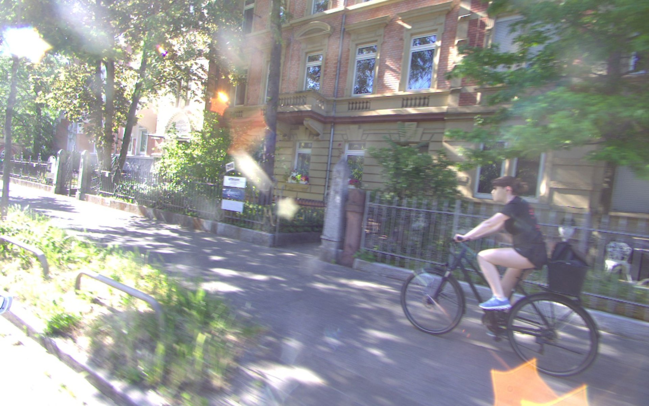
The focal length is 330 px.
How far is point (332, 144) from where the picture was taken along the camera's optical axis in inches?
541

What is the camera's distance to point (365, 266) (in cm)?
614

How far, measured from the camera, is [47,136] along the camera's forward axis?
2599cm

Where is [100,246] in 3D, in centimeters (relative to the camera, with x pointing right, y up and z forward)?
(-388, -57, 575)

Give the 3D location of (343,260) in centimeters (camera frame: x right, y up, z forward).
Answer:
(33, -89, 638)

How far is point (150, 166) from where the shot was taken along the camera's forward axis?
869 inches

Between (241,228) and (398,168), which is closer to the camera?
(398,168)

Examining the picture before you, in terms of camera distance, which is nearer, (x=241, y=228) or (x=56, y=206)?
(x=241, y=228)

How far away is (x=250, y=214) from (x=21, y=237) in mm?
4450

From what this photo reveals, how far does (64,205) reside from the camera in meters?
11.8

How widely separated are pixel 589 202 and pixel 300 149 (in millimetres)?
10492

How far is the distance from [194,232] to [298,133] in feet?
24.1

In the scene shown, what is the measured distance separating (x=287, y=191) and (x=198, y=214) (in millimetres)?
5966

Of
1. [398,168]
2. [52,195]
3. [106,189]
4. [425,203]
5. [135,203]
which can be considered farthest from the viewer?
[52,195]

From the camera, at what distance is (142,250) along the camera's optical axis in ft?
20.1

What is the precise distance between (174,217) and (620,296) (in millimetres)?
10130

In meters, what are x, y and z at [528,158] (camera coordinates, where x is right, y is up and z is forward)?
(3.72, 0.95, 6.12)

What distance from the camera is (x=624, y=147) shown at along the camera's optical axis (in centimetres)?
505

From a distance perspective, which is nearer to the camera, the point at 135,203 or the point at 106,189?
the point at 135,203

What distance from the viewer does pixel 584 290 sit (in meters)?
2.89

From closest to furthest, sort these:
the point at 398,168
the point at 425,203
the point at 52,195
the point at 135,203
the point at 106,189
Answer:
the point at 425,203 < the point at 398,168 < the point at 135,203 < the point at 106,189 < the point at 52,195

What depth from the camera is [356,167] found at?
14.2 metres

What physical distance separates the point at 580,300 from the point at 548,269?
1.16ft
